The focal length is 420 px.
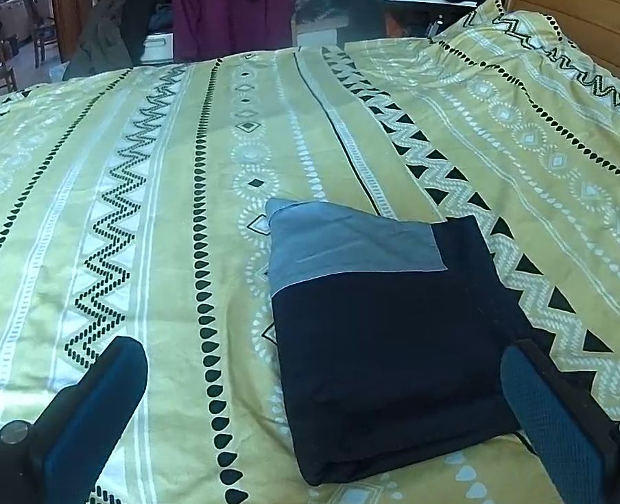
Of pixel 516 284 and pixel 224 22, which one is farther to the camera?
pixel 224 22

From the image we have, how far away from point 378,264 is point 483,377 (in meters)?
0.169

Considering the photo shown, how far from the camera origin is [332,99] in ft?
3.021

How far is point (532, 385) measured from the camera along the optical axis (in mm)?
91

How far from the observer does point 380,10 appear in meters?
1.298

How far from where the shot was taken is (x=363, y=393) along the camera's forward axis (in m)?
0.342

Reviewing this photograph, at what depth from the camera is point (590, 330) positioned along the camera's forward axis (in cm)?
41.0

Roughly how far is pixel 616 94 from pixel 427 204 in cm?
57.6

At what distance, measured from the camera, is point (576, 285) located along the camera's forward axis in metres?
0.465

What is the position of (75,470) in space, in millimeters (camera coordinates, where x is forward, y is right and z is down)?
(71, -50, 47)

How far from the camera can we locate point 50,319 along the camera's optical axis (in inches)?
16.76

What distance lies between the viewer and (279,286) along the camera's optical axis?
1.488 feet

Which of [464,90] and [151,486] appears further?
[464,90]

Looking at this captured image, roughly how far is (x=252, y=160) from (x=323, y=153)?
12.4 cm

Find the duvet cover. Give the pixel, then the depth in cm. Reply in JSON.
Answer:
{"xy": [70, 204], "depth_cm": 59.9}

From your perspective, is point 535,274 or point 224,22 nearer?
point 535,274

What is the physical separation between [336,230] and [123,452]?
33.8cm

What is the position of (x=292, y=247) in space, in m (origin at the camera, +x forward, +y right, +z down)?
(0.487, -0.020, -0.005)
